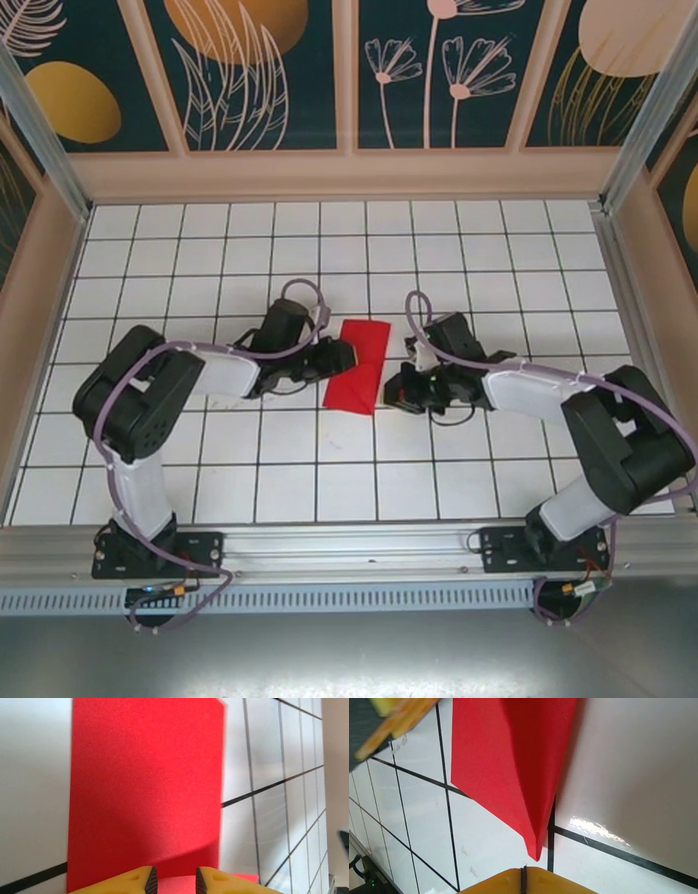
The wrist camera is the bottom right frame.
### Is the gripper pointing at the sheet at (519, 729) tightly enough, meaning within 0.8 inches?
no

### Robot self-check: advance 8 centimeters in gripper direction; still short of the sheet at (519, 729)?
no

